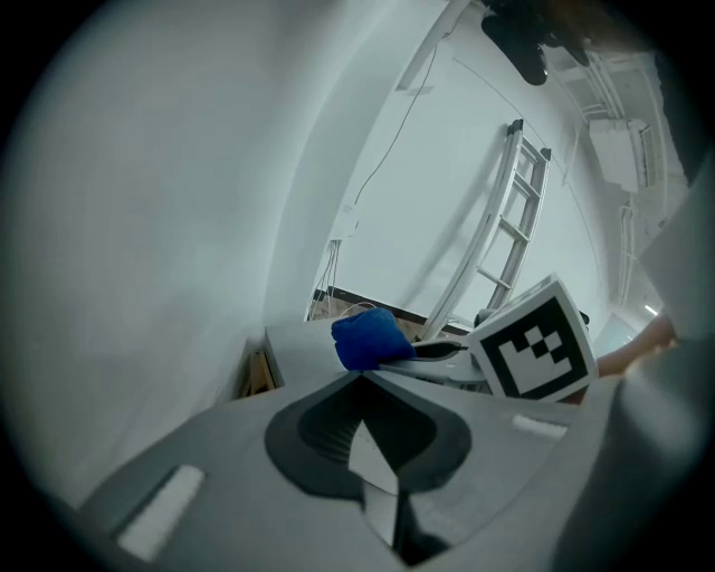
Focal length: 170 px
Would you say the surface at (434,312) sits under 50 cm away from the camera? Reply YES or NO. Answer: NO
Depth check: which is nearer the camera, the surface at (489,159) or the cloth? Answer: Depth-wise, of the surface at (489,159) and the cloth, the nearer is the cloth.
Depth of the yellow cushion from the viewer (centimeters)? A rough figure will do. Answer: I don't see any yellow cushion in this image.
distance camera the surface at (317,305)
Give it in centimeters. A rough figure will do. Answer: Seen from the camera, the surface at (317,305) lies at a depth of 109 cm.
